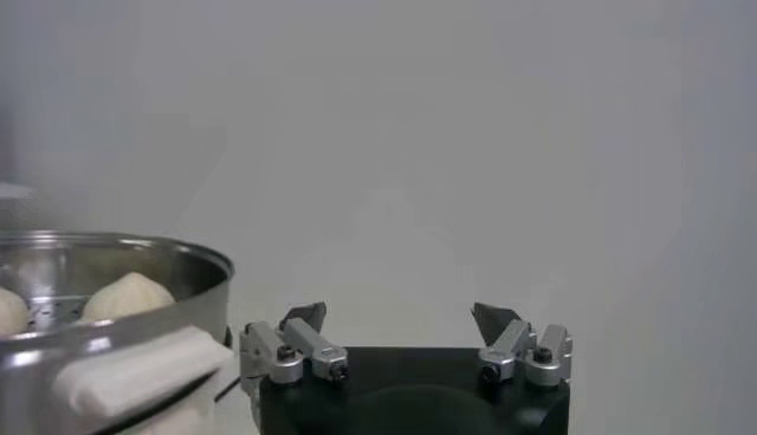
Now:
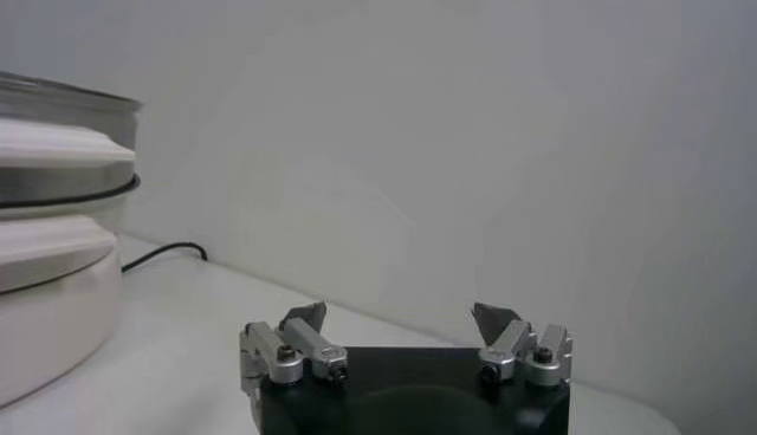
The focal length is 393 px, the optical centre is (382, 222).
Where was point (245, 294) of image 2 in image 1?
hidden
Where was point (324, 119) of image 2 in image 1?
[398, 235]
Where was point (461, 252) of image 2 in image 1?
hidden
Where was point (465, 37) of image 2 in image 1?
[540, 150]
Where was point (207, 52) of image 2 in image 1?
[282, 173]
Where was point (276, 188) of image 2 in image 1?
[353, 302]
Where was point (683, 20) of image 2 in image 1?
out of view
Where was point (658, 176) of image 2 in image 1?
out of view
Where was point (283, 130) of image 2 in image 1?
[357, 246]
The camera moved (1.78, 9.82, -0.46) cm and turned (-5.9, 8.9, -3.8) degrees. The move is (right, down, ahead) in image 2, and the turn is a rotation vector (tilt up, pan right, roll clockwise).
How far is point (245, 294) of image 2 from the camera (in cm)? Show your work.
Same point in image 1: hidden, so can't triangulate
Depth by eye ~ 51.3 cm
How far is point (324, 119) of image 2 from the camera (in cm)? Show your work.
Same point in image 1: (398, 235)
Lens distortion: small
Without the rotation = (398, 235) rotated by (5.9, -8.9, 3.8) degrees = (337, 193)
Shift in y = 193 - 119 = 74 px
Pixels from centre = 193 - 222 = -29 px
Depth = (focal length * move down - pixels from centre * move ahead) / shift = (393 * 9.82 - (-29) * (-0.46)) / 74 = (3859.26 - 13.34) / 74 = 3845.92 / 74 = 52.0 cm
